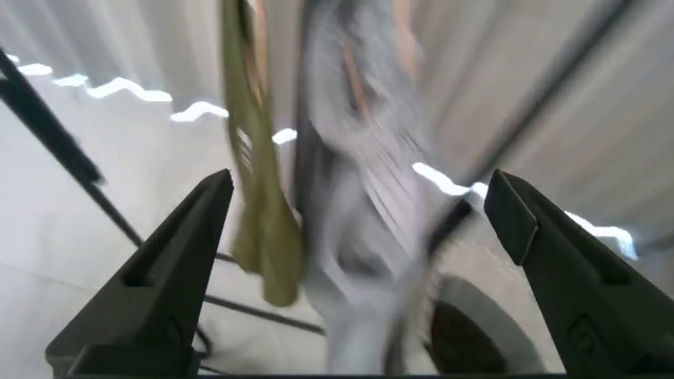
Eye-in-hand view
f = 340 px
Taking the surface at (581, 27) as the reference, the surface at (253, 337) is farther away by twenty centimetres.
The distance between the lens and the surface at (543, 79) is ninety-eight centimetres.
Between the surface at (169, 185) and the surface at (500, 51), the one closer to the camera is the surface at (500, 51).
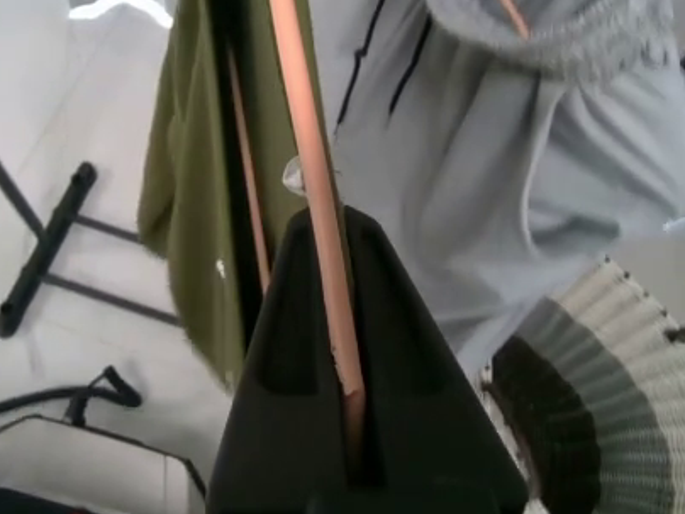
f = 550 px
Taking the surface at (626, 460) as the reference, the surface at (139, 263) is farther away by sixteen centimetres.
The distance between the lens and the surface at (78, 299) is one hundred seven centimetres.
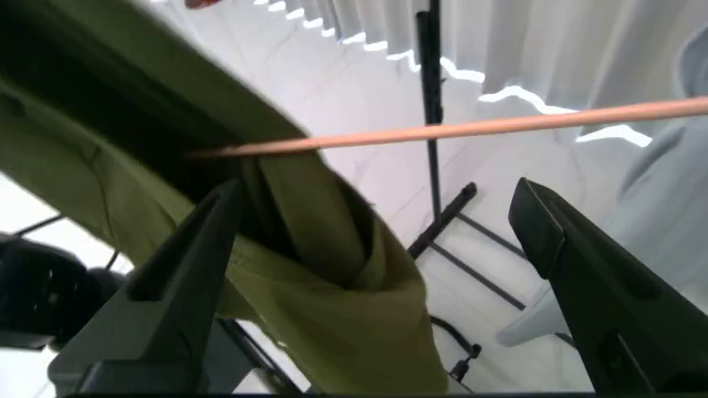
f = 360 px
The distance between the lens and the surface at (37, 339) is thirty-one centimetres.
